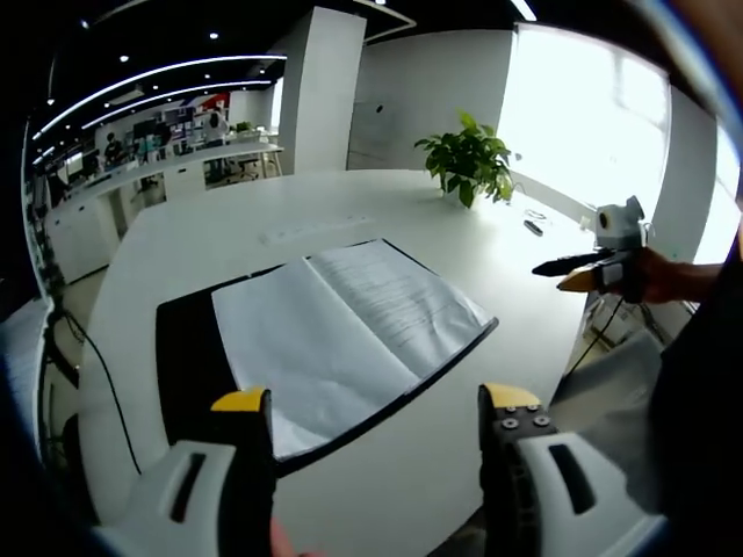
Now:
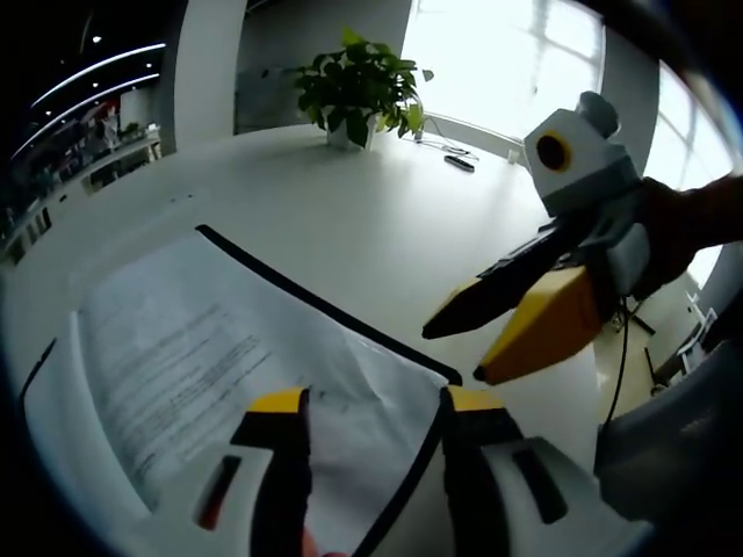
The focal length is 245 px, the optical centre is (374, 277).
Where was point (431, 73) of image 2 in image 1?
[520, 156]
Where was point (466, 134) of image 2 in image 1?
[550, 197]
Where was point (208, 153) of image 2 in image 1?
[353, 183]
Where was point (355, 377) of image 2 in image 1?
[464, 306]
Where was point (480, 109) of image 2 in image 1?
[564, 173]
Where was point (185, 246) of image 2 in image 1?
[379, 247]
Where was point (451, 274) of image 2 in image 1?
[506, 289]
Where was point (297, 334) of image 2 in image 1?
[444, 291]
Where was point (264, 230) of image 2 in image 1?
[420, 250]
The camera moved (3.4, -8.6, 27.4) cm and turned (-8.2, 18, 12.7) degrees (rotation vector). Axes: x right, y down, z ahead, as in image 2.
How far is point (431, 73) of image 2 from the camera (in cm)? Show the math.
Same point in image 1: (520, 156)
Lens distortion: too large to triangulate
Depth by eye ≈ 50.5 cm
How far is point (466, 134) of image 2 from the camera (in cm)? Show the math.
Same point in image 1: (550, 197)
Lens distortion: too large to triangulate
Depth by eye ≈ 173.0 cm
